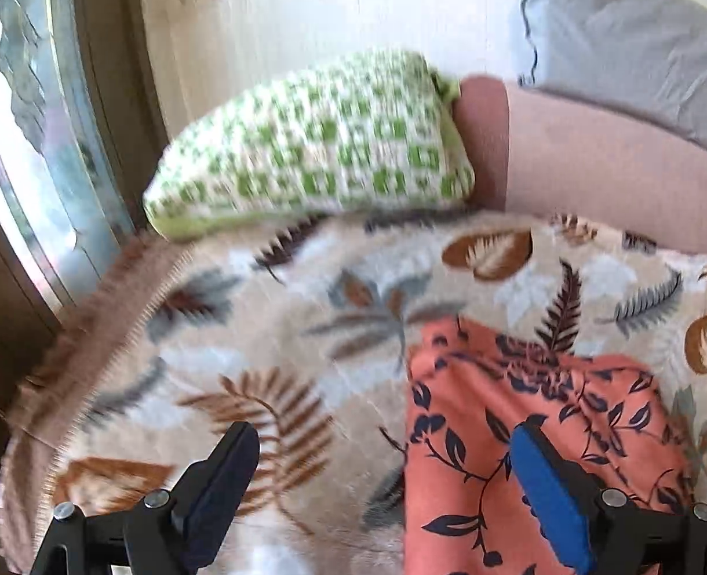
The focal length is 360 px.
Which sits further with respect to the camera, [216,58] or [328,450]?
[216,58]

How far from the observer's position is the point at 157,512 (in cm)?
6.1

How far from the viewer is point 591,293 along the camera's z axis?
399mm

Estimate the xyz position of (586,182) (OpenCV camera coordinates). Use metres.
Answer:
(0.405, -0.201, 0.522)

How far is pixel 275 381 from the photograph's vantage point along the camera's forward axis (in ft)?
1.089

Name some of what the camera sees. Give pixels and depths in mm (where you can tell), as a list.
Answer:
- green-and-white pillow [314, 144]: 478 mm
- pink bolster [615, 174]: 500 mm
- grey pillow [626, 47]
- leaf-patterned blanket [267, 336]: 380 mm
- folded orange garment [557, 388]: 248 mm
- window [24, 133]

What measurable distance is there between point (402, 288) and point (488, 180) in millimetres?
306

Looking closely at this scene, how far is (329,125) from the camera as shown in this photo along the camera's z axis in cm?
47.8

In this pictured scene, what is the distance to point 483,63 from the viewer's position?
68.3 centimetres

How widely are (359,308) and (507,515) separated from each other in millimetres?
271

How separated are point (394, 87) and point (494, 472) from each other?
0.526 meters

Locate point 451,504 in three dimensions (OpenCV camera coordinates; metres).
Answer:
(0.058, 0.130, 0.181)

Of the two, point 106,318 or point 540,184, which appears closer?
point 106,318

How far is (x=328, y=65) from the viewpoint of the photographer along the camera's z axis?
552 mm

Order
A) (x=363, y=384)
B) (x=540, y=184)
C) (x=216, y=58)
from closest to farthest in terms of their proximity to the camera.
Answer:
(x=363, y=384)
(x=540, y=184)
(x=216, y=58)

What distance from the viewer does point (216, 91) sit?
0.912m

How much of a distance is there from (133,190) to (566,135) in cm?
106.6

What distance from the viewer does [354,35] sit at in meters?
0.730
